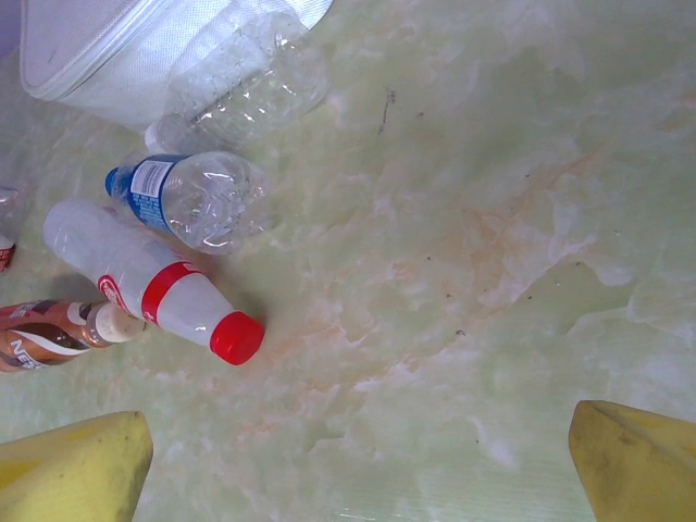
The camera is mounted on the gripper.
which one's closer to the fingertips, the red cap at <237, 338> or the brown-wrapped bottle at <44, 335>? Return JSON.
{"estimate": "red cap"}
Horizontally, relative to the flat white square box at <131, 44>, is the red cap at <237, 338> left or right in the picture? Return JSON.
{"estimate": "right"}
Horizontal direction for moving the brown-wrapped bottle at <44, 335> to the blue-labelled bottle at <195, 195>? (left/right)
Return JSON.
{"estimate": "right"}
